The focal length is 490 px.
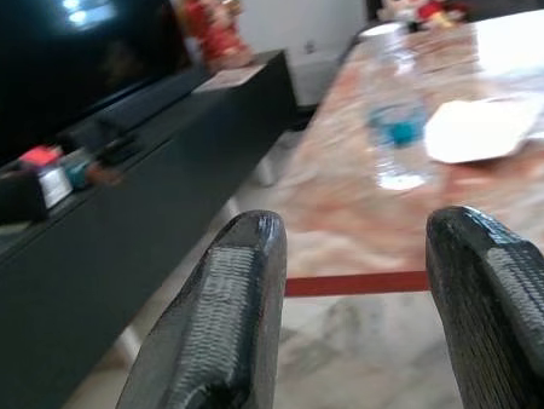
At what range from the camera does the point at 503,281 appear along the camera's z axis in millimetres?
63

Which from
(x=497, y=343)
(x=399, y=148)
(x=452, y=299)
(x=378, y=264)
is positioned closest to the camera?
(x=497, y=343)

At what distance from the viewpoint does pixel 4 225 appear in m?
1.041

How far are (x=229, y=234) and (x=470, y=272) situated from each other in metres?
0.038

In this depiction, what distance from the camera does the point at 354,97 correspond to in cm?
72.5

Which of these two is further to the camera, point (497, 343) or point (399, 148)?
point (399, 148)

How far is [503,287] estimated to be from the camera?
0.205 feet

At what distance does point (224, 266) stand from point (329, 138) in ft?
1.745

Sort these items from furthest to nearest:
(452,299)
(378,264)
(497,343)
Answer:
(378,264) → (452,299) → (497,343)

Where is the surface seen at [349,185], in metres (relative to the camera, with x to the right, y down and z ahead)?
(0.074, -0.018, 0.460)

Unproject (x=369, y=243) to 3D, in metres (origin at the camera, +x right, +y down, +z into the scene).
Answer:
(0.073, 0.029, 0.364)

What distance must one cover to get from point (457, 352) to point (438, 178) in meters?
0.366

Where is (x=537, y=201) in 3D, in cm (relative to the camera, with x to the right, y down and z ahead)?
(20.0, -0.2, 35.2)

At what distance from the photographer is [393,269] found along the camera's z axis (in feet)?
1.082

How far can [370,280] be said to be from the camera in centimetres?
33.4

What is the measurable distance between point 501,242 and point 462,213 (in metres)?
0.016

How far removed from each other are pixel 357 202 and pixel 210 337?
376mm

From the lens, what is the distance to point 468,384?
77 mm

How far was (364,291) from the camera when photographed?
33.8cm

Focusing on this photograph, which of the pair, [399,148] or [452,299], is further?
[399,148]

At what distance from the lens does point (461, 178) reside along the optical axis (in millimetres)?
416

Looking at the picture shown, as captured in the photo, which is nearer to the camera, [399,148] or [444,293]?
[444,293]
